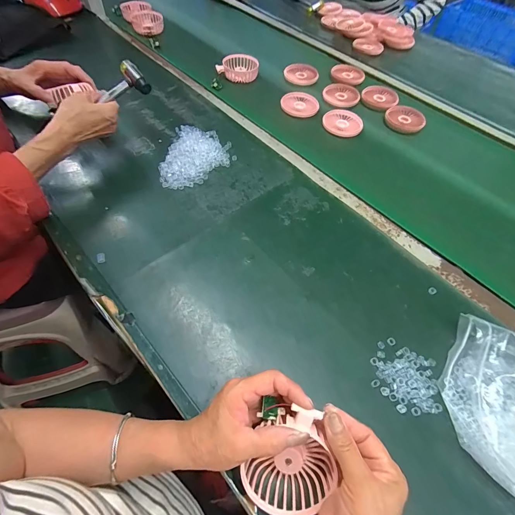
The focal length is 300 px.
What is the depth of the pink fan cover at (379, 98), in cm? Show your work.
Edge pixels: (360, 94), (398, 101)
True size ≈ 9.5 cm
Size in pixels = sqrt((398 - 360)^2 + (101 - 94)^2) = 39 px
Depth = focal length * true size / size in pixels = 300 * 9.5 / 39 = 73.1 cm
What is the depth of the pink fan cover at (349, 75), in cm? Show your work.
Edge pixels: (330, 70), (365, 78)
True size ≈ 9.4 cm
Size in pixels = sqrt((365 - 330)^2 + (78 - 70)^2) = 36 px
Depth = focal length * true size / size in pixels = 300 * 9.4 / 36 = 78.3 cm
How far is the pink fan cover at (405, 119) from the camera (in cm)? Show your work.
Edge pixels: (384, 114), (425, 125)
True size ≈ 9.8 cm
Size in pixels = sqrt((425 - 384)^2 + (125 - 114)^2) = 42 px
Depth = focal length * true size / size in pixels = 300 * 9.8 / 42 = 70.0 cm
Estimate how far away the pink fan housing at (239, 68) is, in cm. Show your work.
Edge pixels: (215, 68), (258, 68)
True size ≈ 10.8 cm
Size in pixels = 258 - 215 = 43 px
Depth = focal length * true size / size in pixels = 300 * 10.8 / 43 = 75.3 cm
